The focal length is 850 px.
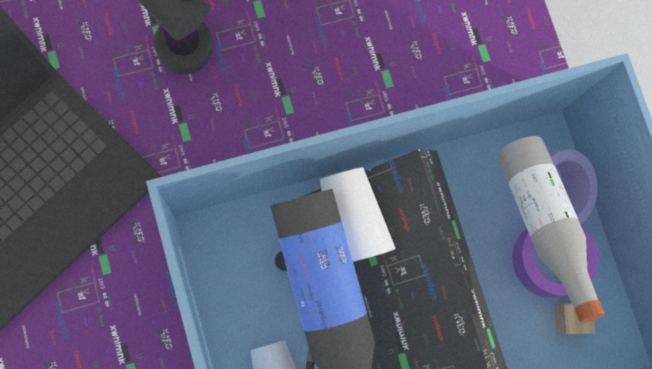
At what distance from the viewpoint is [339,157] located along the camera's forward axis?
3.644 feet

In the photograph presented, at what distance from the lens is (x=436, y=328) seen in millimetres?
1043

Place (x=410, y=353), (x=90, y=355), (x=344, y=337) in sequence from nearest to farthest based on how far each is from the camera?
(x=344, y=337)
(x=410, y=353)
(x=90, y=355)

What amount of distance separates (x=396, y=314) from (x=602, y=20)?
125.3 cm

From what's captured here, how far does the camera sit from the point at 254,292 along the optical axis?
3.833 ft

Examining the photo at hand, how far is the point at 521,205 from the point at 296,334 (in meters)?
0.35

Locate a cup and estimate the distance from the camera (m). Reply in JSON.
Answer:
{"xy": [359, 214], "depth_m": 1.020}

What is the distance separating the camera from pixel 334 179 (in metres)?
1.03

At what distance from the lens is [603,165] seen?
1.17 metres

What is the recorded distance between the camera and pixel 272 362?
3.589 feet

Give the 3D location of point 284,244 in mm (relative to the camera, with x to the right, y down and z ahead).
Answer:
(-48, 68, 976)

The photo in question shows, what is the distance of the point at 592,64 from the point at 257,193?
0.47m

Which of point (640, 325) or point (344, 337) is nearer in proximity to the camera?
point (344, 337)

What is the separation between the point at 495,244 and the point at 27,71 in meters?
0.69

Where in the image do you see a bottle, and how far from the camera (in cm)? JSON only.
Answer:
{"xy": [550, 221], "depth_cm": 100.9}

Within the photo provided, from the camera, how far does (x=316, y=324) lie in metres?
0.96

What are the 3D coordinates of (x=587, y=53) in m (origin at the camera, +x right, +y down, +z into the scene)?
(0.618, -0.310, 2.018)

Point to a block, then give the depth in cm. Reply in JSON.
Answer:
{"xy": [570, 321], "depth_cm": 115.3}

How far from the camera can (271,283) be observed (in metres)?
1.17

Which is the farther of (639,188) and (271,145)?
(271,145)
